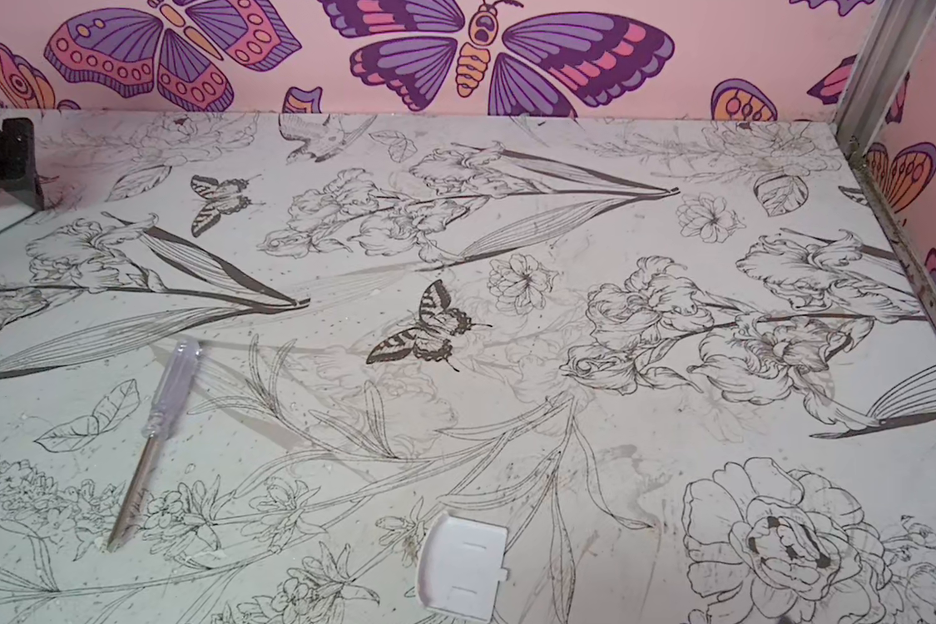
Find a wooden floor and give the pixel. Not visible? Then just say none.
none
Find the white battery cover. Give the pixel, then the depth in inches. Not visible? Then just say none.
(462,567), 12.0 in
